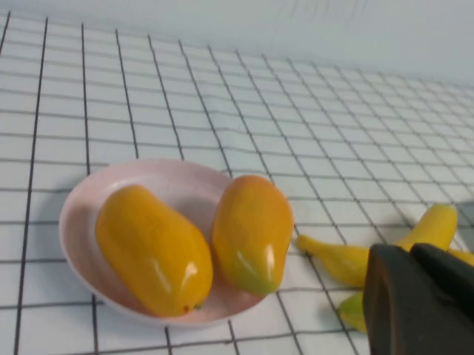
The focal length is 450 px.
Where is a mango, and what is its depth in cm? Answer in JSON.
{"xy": [157, 251], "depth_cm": 30.3}
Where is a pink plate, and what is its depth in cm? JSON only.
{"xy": [191, 188], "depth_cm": 43.4}
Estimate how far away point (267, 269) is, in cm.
32.2
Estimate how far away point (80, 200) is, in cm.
37.5
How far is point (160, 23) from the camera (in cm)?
68.2
